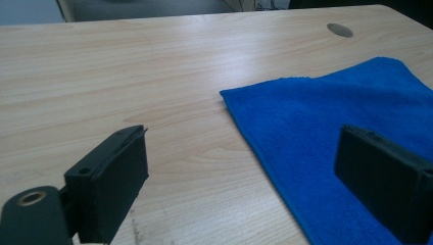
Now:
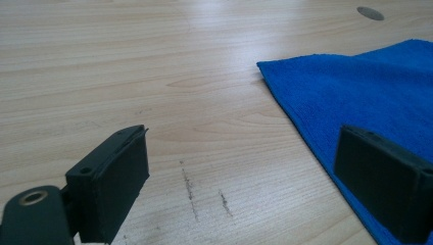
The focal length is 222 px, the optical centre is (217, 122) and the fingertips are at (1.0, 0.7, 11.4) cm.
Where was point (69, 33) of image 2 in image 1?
[20, 65]
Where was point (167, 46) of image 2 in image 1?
[128, 76]
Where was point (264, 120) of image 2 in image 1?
[226, 155]
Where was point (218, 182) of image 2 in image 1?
[170, 232]
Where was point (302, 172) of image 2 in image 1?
[264, 212]
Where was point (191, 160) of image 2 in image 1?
[143, 208]
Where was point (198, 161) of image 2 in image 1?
[151, 209]
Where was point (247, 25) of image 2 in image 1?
[215, 47]
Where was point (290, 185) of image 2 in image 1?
[250, 229]
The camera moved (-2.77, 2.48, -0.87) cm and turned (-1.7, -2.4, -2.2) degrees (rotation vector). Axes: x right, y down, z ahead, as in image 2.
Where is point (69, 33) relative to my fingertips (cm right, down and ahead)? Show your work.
In image 1: (20, 65)
Lens distortion: small
With the camera's turn undone = (20, 65) rotated by (1.7, 2.4, 2.2) degrees = (37, 53)
Parallax in x = 37 − 69 = -32 px
Pixels from centre = 37 − 217 = -180 px
Depth = (focal length × move right − pixels from centre × move ahead) ÷ parallax = (222 × (-2.77) − (-180) × (-0.87)) ÷ (-32) = (-614.94 − 156.6) ÷ (-32) = -771.54 ÷ (-32) = 24.1 cm
Right of the camera = (x − centre x) × depth ÷ focal length = (69 − 217) × 24.1 ÷ 222 = -16.1 cm
Down from the camera = (y − centre y) × depth ÷ focal length = (33 − 122) × 24.1 ÷ 222 = -9.7 cm
Offset = (right, down, depth) − fingertips = (-16.1, -9.7, 24.1) − (1.0, 0.7, 11.4) = (-17.1, -10.4, 12.7) cm
Between the fingers? no
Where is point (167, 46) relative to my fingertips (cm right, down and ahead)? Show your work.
In image 1: (128, 76)
Lens distortion: small
With the camera's turn undone = (128, 76) rotated by (1.7, 2.4, 2.2) degrees = (140, 67)
Parallax in x = 140 − 167 = -27 px
Pixels from centre = 140 − 217 = -77 px
Depth = (focal length × move right − pixels from centre × move ahead) ÷ parallax = (222 × (-2.77) − (-77) × (-0.87)) ÷ (-27) = (-614.94 − 66.99) ÷ (-27) = -681.93 ÷ (-27) = 25.3 cm
Right of the camera = (x − centre x) × depth ÷ focal length = (167 − 217) × 25.3 ÷ 222 = -5.7 cm
Down from the camera = (y − centre y) × depth ÷ focal length = (46 − 122) × 25.3 ÷ 222 = -8.7 cm
Offset = (right, down, depth) − fingertips = (-5.7, -8.7, 25.3) − (1.0, 0.7, 11.4) = (-6.7, -9.4, 13.9) cm
Between the fingers? no
